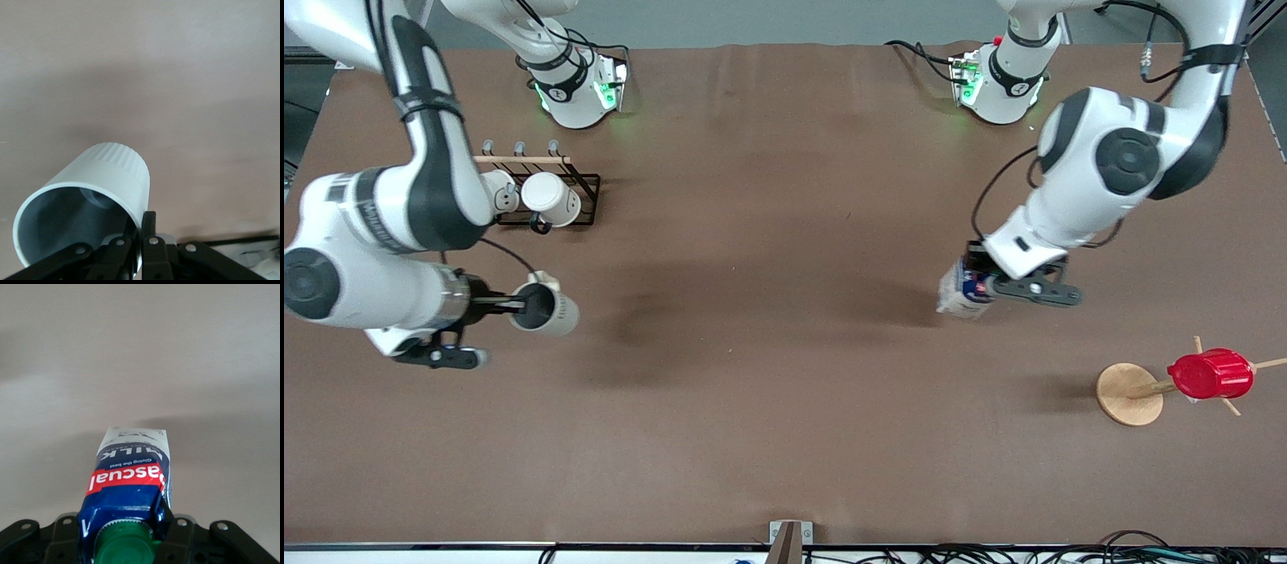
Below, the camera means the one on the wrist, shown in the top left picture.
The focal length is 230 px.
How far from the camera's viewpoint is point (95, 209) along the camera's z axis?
0.22 m

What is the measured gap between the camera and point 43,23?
1.110ft

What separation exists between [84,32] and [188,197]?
0.33 metres

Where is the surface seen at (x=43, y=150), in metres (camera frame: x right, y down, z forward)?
(-0.172, 0.018, 0.415)

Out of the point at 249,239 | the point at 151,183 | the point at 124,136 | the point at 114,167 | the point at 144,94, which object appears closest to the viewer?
the point at 114,167

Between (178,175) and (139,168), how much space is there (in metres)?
0.25

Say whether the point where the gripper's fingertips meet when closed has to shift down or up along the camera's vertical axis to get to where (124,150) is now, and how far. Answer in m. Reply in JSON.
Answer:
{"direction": "up", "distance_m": 0.052}

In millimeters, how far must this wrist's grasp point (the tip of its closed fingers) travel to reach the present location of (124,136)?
240

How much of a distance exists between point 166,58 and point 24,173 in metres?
0.33

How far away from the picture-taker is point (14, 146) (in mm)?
417

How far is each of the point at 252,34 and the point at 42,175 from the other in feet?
1.41

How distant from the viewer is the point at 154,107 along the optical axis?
0.37m

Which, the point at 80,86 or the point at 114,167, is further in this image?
the point at 80,86

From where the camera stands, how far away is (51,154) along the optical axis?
1.369 ft

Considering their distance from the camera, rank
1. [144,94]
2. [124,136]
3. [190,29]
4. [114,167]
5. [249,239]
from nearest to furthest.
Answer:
1. [114,167]
2. [190,29]
3. [144,94]
4. [124,136]
5. [249,239]

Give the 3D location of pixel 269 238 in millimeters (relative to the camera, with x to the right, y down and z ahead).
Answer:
(269, 205, 447)

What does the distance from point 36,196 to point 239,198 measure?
0.39m

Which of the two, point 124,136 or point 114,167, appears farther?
point 124,136

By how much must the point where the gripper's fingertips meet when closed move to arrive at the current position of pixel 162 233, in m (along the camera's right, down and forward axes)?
(0.045, 0.132, 0.295)

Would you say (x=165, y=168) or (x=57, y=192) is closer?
(x=57, y=192)

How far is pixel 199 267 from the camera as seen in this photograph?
0.313ft

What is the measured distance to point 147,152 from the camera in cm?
40.2

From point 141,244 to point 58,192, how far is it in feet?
0.31

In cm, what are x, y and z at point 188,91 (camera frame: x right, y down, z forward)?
(7.8, -7.8, 35.6)

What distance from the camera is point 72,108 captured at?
38.3 cm

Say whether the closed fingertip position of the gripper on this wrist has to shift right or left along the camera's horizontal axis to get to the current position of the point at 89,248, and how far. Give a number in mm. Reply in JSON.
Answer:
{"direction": "left", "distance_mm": 27}

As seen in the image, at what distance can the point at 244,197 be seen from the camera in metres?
0.42
